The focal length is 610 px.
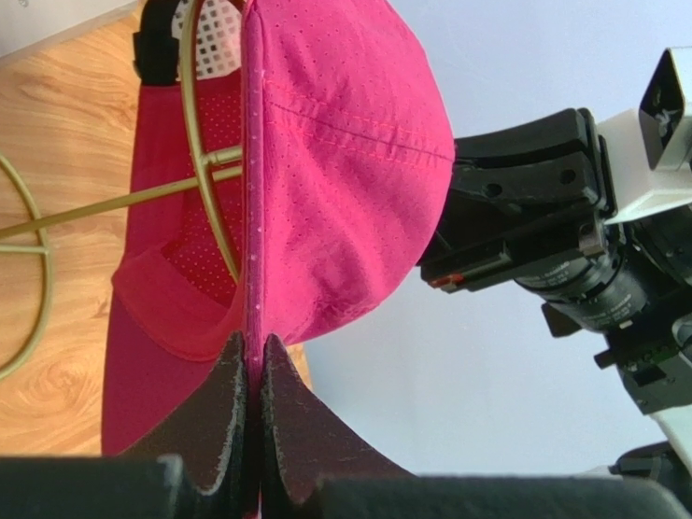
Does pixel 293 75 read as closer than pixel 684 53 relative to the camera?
Yes

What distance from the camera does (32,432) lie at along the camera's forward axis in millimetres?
319

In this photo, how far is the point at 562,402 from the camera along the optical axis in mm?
907

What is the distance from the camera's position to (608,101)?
876 millimetres

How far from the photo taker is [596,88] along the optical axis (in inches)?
34.52

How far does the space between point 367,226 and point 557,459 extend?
83.5 cm

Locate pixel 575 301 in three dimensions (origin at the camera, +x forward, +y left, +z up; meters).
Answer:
(0.363, -0.127, -0.024)

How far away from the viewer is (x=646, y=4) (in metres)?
0.857

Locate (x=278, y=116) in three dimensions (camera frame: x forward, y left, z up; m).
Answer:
(0.154, 0.018, 0.037)

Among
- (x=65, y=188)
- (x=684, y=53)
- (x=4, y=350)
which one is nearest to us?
(x=684, y=53)

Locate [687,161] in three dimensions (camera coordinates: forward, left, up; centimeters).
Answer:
(28.9, -14.8, 4.3)

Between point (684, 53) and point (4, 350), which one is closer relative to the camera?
point (684, 53)

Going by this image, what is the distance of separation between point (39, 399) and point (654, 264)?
0.358 m

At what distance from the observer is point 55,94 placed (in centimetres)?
41.0

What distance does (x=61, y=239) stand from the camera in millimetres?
381

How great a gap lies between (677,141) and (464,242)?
0.102m

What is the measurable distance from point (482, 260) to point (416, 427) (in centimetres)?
67.0

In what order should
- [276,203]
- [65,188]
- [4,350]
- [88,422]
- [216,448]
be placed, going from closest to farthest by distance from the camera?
[216,448] < [276,203] < [4,350] < [88,422] < [65,188]

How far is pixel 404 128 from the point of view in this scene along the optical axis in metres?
0.186

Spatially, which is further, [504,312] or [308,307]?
[504,312]

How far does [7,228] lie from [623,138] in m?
0.329

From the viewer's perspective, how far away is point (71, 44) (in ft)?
1.456

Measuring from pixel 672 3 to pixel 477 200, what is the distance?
2.322ft
